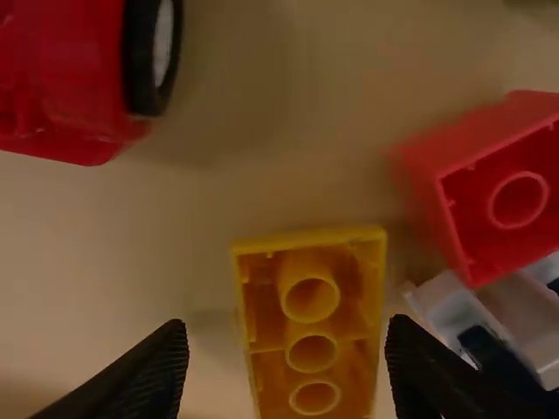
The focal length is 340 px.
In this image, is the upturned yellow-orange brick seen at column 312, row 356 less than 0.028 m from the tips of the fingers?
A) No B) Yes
B
